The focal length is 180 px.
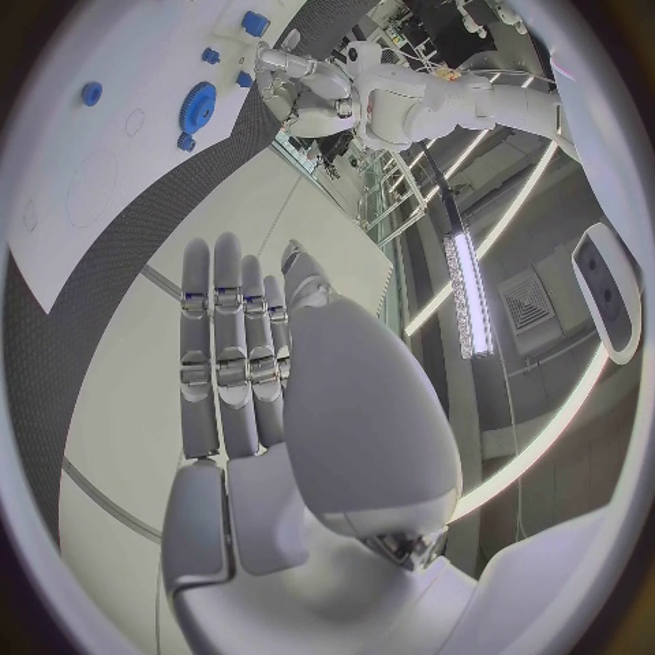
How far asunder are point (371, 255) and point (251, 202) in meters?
0.98

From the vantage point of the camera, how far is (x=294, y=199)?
1245 millimetres

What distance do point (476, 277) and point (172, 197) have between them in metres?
0.85

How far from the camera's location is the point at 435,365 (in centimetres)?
216.7

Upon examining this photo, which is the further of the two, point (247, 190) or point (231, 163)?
point (247, 190)

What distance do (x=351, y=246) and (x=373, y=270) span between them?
25.3cm

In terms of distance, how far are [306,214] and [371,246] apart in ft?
1.78

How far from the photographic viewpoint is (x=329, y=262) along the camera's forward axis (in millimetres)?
1389

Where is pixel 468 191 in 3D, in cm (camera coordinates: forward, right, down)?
(247.0, 277.2, -205.6)

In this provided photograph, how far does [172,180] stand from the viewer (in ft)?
0.69

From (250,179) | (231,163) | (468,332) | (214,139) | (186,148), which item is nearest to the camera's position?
(186,148)

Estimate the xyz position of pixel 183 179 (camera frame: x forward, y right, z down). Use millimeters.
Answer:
(239, -251, -216)

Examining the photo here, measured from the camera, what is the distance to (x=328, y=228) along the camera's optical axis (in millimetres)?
1312

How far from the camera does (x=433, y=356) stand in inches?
88.24

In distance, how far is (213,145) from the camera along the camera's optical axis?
0.26 meters

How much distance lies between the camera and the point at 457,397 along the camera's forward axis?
1.79m

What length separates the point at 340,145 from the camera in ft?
5.54

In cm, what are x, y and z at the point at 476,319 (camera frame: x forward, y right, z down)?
(49.1, 51.9, -2.1)

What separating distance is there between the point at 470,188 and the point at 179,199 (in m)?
4.21

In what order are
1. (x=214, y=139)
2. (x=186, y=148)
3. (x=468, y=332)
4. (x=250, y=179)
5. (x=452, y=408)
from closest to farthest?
(x=186, y=148), (x=214, y=139), (x=468, y=332), (x=250, y=179), (x=452, y=408)

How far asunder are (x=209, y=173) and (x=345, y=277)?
3.979ft

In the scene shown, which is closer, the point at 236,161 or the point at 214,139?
the point at 214,139
